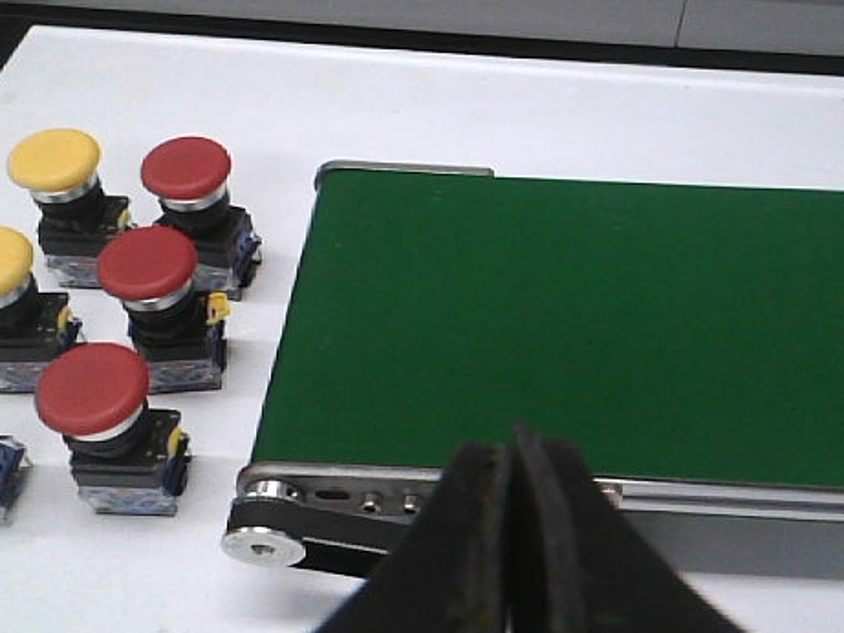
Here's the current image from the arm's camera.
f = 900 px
**Which half of the picture (left or right) would you mask so that the red-capped button at (x=92, y=388) disappears?**
Left

**After mirroring the image top-to-bottom, is the red-capped button at (x=92, y=388) on the right or left side?**
Left

